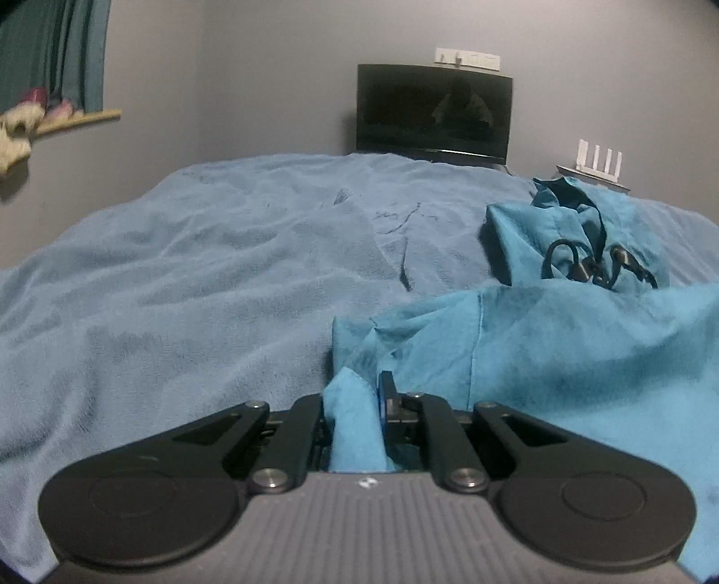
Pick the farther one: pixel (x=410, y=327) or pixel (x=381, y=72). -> Pixel (x=381, y=72)
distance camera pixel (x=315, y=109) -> 172.5 cm
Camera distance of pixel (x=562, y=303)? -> 17.4 cm
